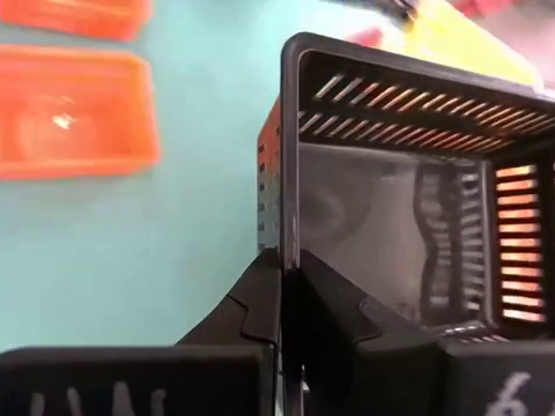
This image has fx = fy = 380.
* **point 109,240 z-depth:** 36 centimetres
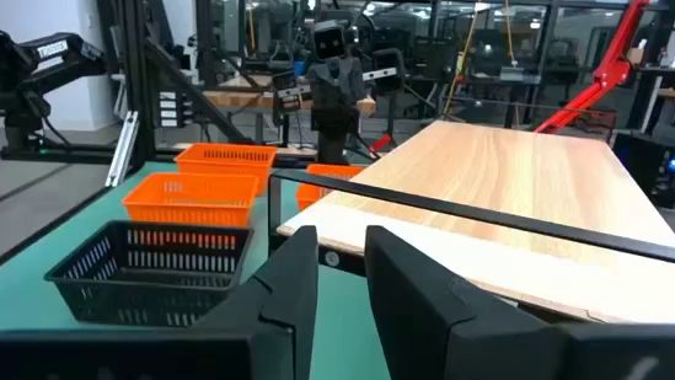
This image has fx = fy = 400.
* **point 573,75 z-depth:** 450 centimetres
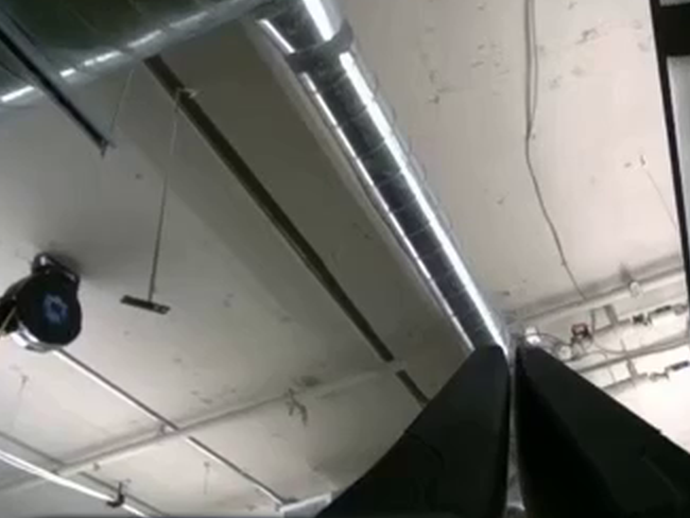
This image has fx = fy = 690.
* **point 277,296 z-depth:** 276 centimetres
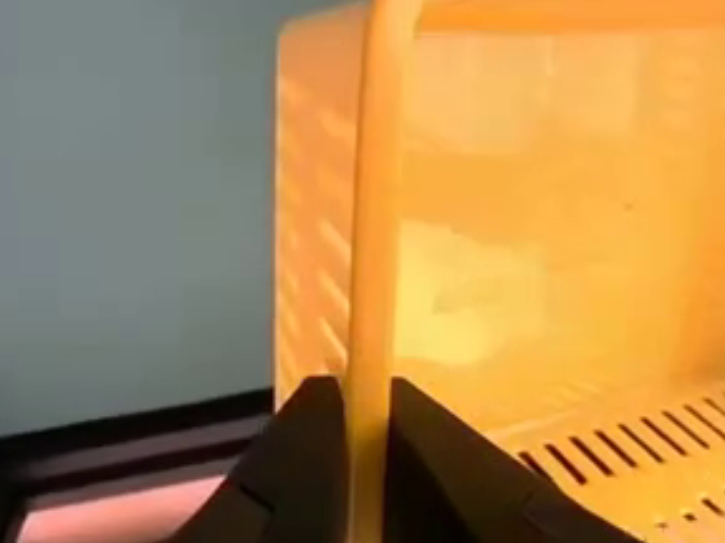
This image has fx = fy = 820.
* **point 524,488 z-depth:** 7 centimetres
